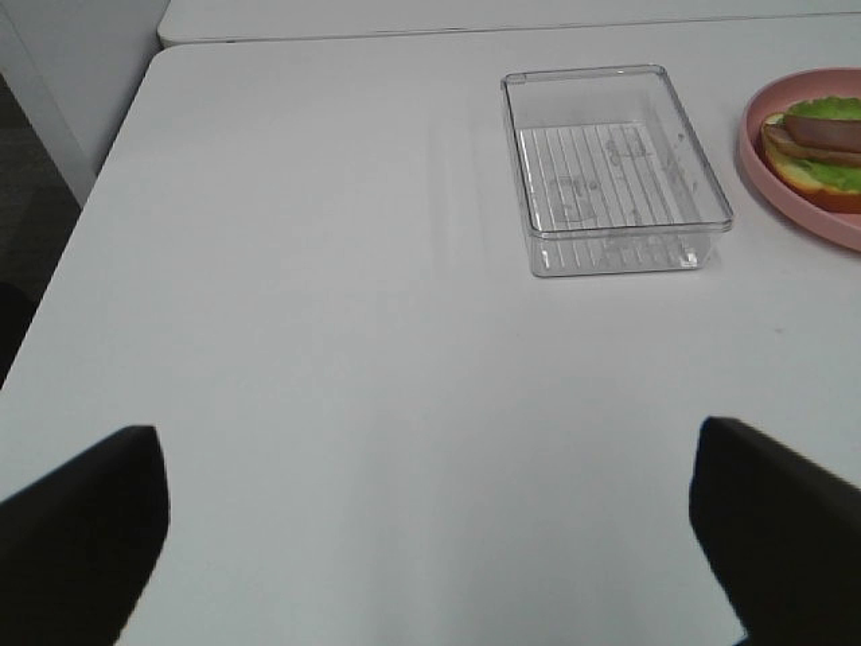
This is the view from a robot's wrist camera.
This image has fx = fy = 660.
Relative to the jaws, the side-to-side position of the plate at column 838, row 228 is 28.6 centimetres right.
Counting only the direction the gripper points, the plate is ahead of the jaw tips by 34.0 centimetres.
